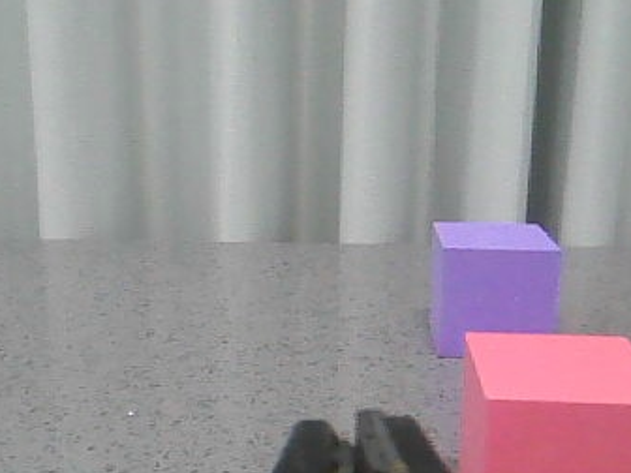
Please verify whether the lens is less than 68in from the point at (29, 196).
yes
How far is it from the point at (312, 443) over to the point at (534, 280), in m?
The distance is about 0.374m.
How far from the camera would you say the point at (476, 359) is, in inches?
It's about 12.2in away.
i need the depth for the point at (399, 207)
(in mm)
About 717mm.
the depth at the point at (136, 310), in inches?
21.6in from the camera.
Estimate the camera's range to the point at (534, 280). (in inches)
I'd say 18.4in.
